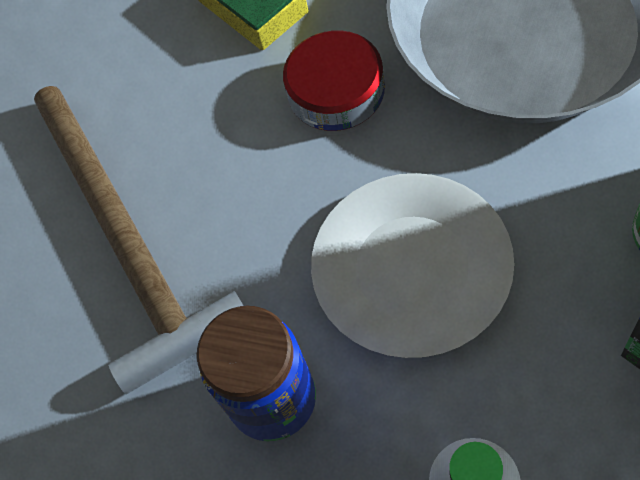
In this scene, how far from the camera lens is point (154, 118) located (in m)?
0.833

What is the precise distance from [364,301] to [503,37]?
0.895ft

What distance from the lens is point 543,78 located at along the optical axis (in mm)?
795

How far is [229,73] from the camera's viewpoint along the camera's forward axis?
844 millimetres

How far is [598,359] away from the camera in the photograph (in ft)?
2.259

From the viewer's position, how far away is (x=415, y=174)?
759mm

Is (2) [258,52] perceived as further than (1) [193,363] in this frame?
Yes

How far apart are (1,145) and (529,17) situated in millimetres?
482

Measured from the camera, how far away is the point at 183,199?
0.792m

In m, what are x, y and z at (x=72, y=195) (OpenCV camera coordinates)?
(-0.213, -0.038, 0.808)

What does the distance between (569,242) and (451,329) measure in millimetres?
120

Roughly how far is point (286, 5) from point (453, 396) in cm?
37.3

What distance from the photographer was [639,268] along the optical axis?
715mm

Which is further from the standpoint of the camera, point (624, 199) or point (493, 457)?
point (624, 199)

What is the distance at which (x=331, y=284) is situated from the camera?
0.728 metres

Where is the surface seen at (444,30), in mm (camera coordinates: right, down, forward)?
(110, -185, 830)

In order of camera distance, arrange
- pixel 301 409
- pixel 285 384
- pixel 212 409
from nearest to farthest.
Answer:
pixel 285 384
pixel 301 409
pixel 212 409
